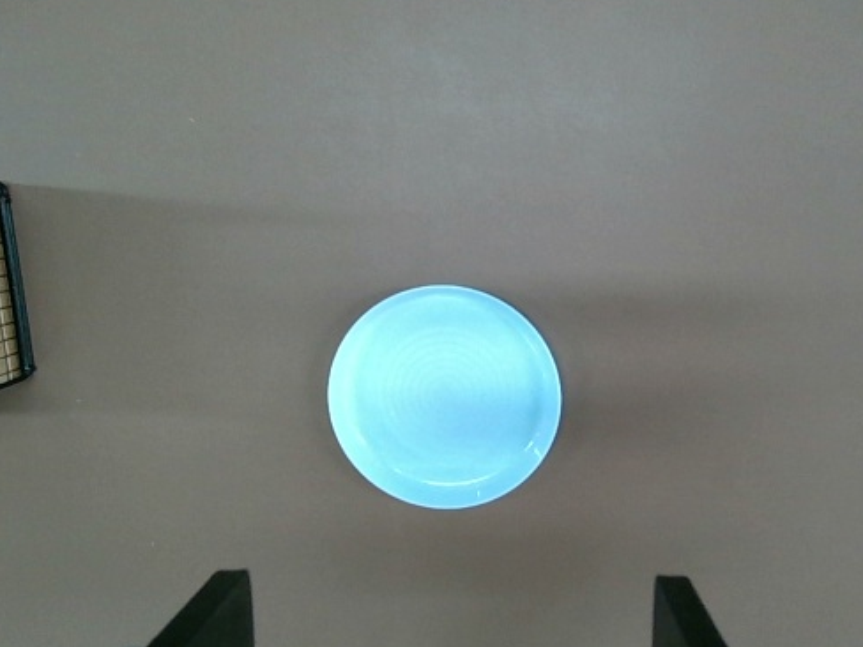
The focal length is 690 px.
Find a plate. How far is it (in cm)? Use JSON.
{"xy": [442, 380], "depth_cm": 55.6}
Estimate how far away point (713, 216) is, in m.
0.524
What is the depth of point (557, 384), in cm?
54.9
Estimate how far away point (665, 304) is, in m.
0.540
